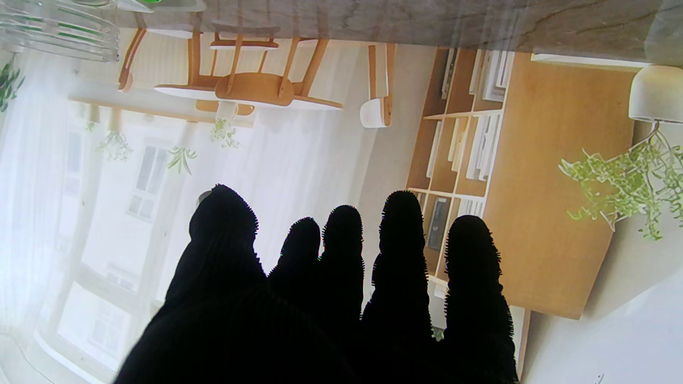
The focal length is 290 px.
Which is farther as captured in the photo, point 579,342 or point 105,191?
point 105,191

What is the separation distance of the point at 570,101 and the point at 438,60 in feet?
0.622

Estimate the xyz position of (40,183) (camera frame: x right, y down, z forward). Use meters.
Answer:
(-0.700, -0.029, 0.685)

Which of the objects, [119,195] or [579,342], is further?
[119,195]

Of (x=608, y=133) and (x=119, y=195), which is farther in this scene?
(x=119, y=195)

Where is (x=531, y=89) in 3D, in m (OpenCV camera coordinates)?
(0.282, -0.152, 0.413)

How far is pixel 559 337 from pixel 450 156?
0.297m

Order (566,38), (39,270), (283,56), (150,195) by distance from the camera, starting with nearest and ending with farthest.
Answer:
(566,38)
(283,56)
(150,195)
(39,270)

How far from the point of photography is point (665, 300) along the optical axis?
365 millimetres

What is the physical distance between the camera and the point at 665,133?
0.368m

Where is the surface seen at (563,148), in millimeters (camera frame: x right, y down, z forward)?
(313, -66, 394)

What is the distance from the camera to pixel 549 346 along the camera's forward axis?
0.410 metres

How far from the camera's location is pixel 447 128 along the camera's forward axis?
43.6 centimetres

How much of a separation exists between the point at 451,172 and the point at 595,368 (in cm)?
33.6

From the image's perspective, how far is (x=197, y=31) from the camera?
57.5cm

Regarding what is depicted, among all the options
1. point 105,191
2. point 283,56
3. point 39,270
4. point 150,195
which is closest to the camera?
point 283,56

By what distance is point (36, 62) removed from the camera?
2.215 ft

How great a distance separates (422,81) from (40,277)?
0.954m

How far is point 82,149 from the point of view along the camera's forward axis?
662 mm

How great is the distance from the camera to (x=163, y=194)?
586mm

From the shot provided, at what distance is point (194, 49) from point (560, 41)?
2.035 ft

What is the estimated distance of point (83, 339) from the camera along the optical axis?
62.4 cm

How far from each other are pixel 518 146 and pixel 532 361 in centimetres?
31.1
